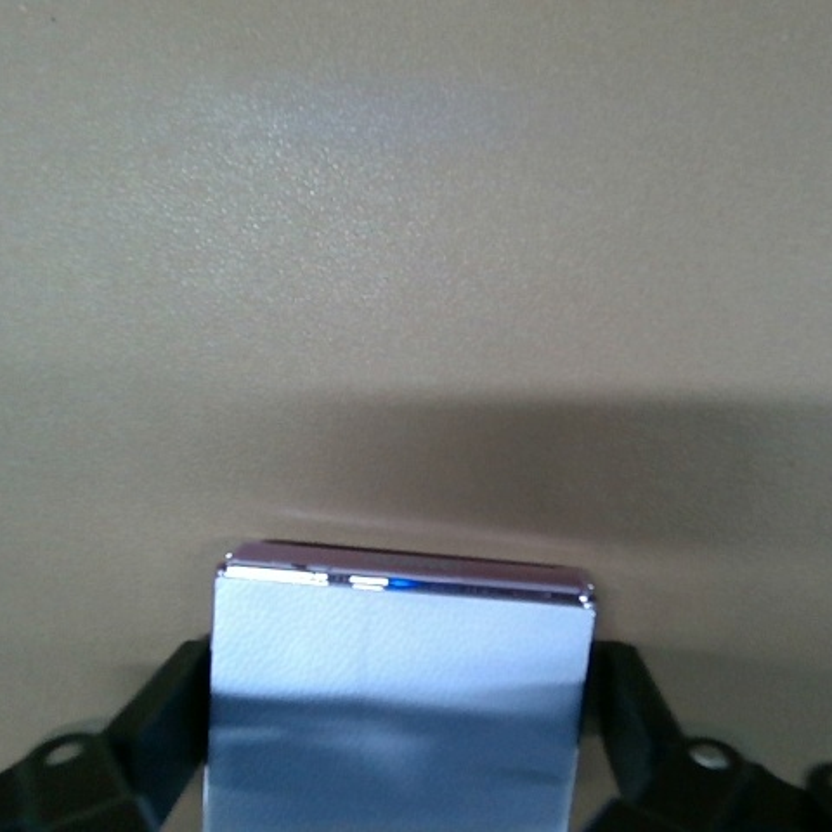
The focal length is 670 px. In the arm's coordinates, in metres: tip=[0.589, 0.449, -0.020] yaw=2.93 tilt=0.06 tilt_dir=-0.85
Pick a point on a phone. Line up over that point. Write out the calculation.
Phone: pixel (403, 694)
Spot straight below the gripper: (417, 662)
Error right in the image ≈ 0.001 m
Error up in the image ≈ 0.006 m, ignoring height (the point only appears below the landing spot because of the viewpoint)
Image right, in the arm's axes = (cos(yaw), sin(yaw)) = (cos(2.93), sin(2.93)) = (-0.978, 0.210)
Image up, in the arm's axes = (-sin(yaw), cos(yaw)) = (-0.210, -0.978)
Move = error right × image right + error up × image up = 0.001 × (-0.978, 0.210) + 0.006 × (-0.210, -0.978) = (-0.002, -0.006) m
Target = tip + move = (0.589, 0.449) + (-0.002, -0.006) = (0.587, 0.443) m
Length of the move = √((-0.002)² + (-0.006)²) = 0.006 m
Lined up to begin with (within 0.02 m)? 0.006 < 0.02, so yes
